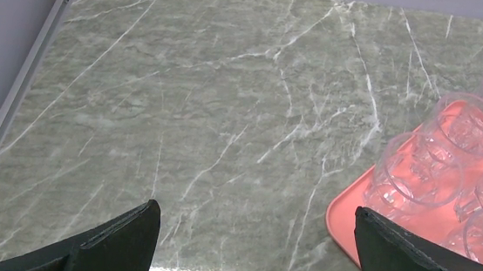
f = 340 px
Is the salmon-pink tray at (432,224) positioned less than 0.2 metres from the arm's fingertips? Write 1 for yes and 0 for no.
Answer: 0
